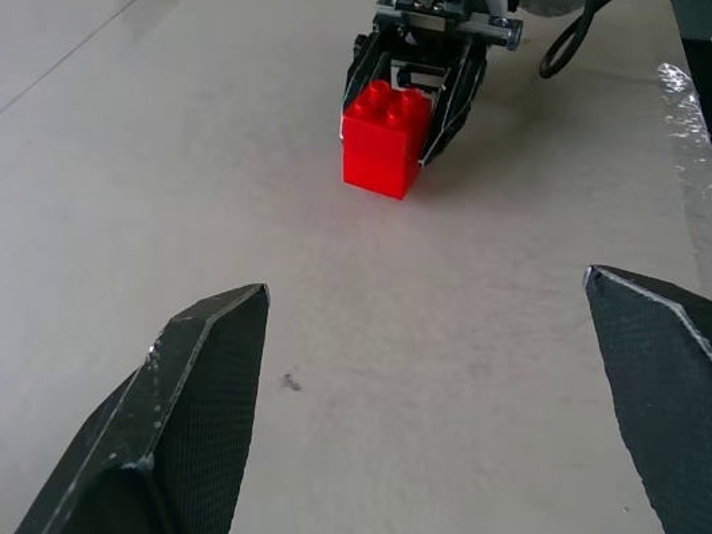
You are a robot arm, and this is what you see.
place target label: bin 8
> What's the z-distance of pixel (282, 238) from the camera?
9.5 in
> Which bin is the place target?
Bin 8
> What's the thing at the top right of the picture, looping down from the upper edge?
It's a black cable bent into a loop.
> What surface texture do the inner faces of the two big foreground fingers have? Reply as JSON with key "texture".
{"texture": "fine grid"}
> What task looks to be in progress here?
Handing a block between two grippers
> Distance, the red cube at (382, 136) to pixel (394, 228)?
1.6 in
